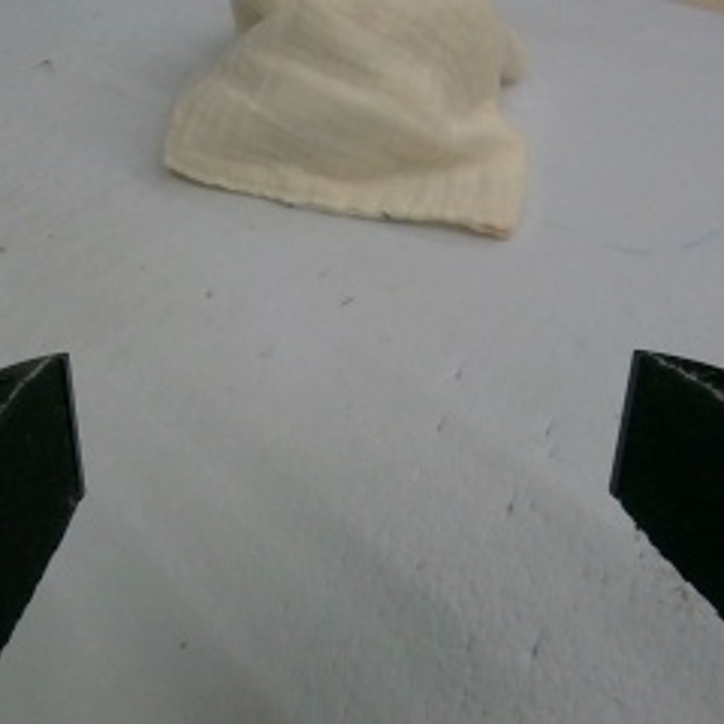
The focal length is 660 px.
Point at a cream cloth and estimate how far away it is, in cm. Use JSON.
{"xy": [342, 119], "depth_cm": 22.4}
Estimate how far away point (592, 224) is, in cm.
22.5
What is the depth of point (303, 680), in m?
0.135
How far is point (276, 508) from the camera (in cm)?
16.1
